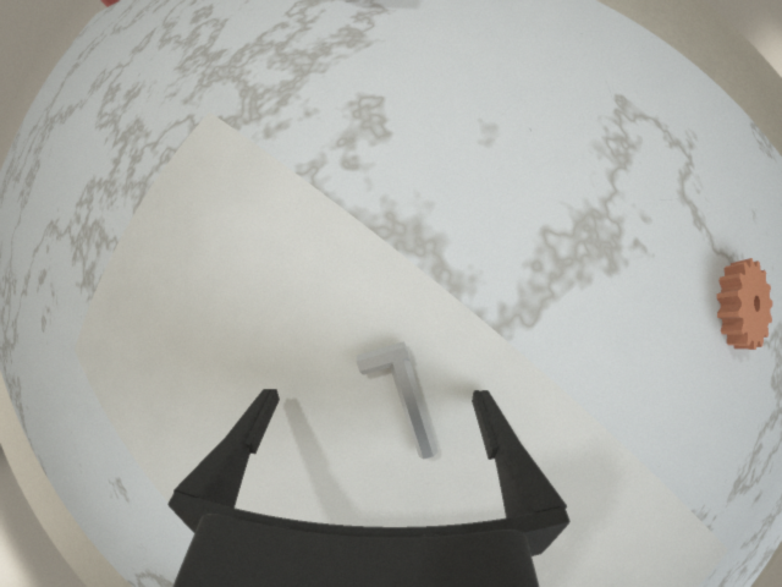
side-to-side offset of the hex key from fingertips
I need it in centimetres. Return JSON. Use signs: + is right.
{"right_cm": 1.3}

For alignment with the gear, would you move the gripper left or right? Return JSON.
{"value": "right"}

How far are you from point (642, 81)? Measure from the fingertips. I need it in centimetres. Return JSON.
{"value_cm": 26.0}

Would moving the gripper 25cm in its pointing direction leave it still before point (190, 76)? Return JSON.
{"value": false}

